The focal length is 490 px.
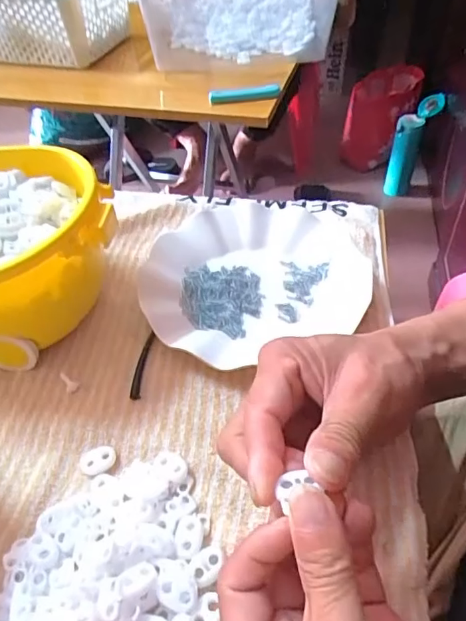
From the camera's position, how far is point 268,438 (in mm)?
234

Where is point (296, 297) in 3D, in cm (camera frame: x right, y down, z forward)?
(5.1, -1.1, 40.5)

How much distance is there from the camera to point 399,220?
1.380 metres

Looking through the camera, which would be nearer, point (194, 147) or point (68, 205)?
point (68, 205)

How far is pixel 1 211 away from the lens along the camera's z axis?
365 millimetres

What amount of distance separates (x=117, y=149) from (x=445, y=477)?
1.016 metres

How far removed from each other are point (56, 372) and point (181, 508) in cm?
14.3

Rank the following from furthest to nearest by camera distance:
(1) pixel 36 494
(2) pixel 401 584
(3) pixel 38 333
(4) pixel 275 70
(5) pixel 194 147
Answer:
(5) pixel 194 147 > (4) pixel 275 70 > (3) pixel 38 333 > (1) pixel 36 494 > (2) pixel 401 584

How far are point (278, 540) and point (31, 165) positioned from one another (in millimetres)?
352

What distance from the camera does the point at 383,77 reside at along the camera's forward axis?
1.404m

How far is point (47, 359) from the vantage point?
14.73 inches

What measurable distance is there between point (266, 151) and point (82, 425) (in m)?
1.289

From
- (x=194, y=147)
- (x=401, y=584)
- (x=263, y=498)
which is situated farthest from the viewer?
(x=194, y=147)

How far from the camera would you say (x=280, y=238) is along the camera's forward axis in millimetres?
450

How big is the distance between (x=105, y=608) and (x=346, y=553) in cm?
12.5

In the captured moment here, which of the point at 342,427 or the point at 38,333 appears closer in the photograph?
the point at 342,427

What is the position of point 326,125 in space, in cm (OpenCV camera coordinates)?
(28.4, -56.6, 150.1)

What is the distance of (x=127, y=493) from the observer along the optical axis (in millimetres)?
298

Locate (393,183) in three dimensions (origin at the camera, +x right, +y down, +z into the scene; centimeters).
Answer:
(44.5, -35.4, 137.5)

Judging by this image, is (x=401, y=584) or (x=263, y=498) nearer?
(x=263, y=498)

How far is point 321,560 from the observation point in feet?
0.646

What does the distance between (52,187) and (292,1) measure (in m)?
0.677

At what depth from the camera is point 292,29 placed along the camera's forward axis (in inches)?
32.19
